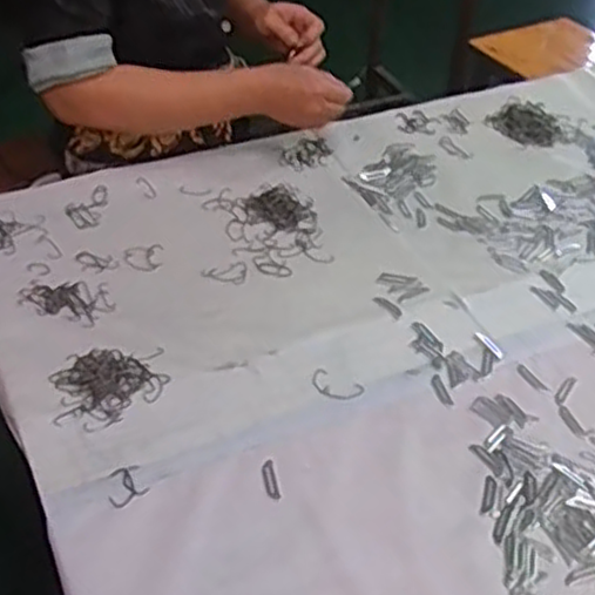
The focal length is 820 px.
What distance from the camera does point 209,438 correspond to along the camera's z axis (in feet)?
2.38

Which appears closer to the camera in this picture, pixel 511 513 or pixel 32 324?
pixel 511 513

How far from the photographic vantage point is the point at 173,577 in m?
0.63

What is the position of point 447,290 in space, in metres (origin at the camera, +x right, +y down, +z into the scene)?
(0.166, -0.008, 0.900)

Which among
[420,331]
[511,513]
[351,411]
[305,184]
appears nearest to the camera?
[511,513]

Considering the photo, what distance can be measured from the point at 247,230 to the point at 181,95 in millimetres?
207

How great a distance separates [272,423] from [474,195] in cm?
46.7

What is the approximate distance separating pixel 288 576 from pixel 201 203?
50.7 cm

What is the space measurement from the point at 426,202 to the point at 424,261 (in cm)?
12.8

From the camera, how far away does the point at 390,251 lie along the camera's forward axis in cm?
94.3

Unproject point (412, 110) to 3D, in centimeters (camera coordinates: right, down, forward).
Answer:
(16.9, -27.3, 120.6)

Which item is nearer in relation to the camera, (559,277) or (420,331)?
(420,331)

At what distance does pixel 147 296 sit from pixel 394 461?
0.33 m

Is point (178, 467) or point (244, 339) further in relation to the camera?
point (244, 339)

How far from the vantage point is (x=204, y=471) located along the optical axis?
701mm

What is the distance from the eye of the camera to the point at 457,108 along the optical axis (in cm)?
123.0

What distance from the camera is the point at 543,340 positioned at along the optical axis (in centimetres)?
85.0

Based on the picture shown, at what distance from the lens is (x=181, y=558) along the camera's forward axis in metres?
0.64

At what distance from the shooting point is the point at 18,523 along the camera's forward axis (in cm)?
143.7

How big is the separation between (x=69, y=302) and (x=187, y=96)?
328mm

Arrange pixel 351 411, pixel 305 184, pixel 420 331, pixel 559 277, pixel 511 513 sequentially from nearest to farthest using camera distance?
pixel 511 513 → pixel 351 411 → pixel 420 331 → pixel 559 277 → pixel 305 184

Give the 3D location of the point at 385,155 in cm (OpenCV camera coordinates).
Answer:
(11.9, -19.1, 110.9)

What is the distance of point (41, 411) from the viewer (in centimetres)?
74.5
